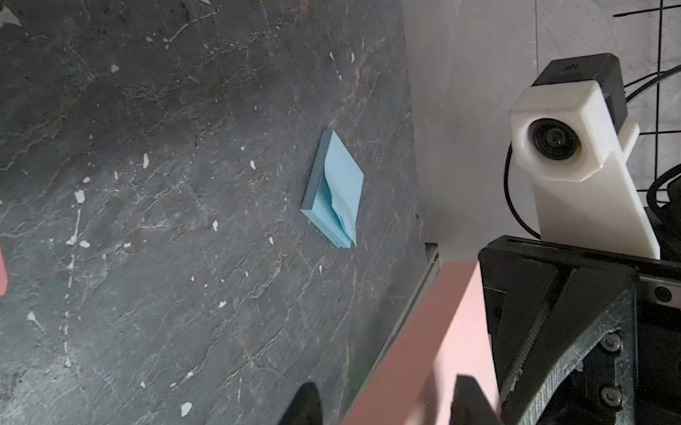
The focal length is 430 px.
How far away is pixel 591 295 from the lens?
0.478 feet

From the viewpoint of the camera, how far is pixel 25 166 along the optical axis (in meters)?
0.186

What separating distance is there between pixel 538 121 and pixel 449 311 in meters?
0.086

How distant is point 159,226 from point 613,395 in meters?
0.220

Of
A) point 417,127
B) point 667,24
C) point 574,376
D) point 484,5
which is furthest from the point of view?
point 417,127

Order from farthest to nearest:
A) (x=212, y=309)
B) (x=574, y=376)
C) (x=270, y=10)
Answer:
1. (x=270, y=10)
2. (x=212, y=309)
3. (x=574, y=376)

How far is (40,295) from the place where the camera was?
0.640 feet

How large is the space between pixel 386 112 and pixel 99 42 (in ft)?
1.217

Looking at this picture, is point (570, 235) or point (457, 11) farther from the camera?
point (457, 11)

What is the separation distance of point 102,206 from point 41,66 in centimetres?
6.1

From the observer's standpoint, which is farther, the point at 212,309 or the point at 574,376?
the point at 212,309

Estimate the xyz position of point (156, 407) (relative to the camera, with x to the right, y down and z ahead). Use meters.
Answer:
(-0.093, 0.093, 0.249)

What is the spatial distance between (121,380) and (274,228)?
0.134 meters

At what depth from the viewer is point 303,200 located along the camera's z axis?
0.367 meters

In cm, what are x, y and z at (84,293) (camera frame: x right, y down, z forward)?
(-11.1, 3.2, 21.1)

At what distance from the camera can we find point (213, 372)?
0.933ft

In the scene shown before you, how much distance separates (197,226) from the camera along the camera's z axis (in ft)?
0.872

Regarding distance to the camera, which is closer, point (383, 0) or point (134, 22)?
point (134, 22)

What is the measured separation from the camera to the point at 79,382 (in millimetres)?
212

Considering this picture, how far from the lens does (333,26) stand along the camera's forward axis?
40.4 centimetres

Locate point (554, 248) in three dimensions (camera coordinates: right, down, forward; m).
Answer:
(0.089, 0.013, 0.173)

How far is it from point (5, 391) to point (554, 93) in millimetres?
231

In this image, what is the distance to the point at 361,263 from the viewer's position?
1.558 ft
